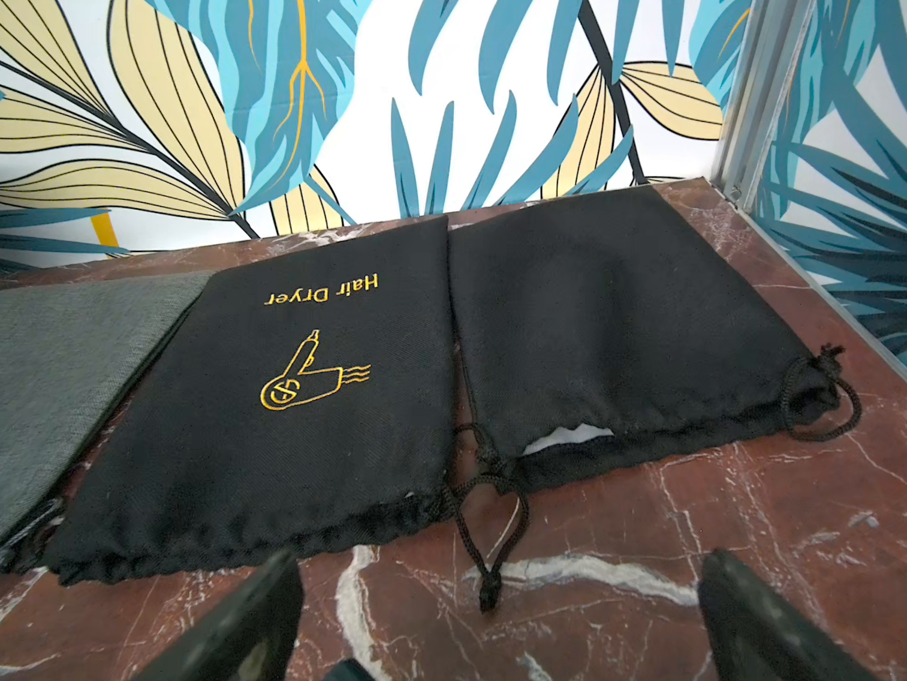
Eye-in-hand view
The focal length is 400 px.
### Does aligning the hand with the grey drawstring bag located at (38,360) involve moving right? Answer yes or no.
no

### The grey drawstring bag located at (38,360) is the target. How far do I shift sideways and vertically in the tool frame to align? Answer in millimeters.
361 mm left / 67 mm down

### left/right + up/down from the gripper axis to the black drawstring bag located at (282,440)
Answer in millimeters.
125 mm left / 64 mm down

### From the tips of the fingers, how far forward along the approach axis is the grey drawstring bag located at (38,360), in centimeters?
20.8 cm

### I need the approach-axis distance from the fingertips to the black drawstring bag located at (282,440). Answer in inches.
4.7 in

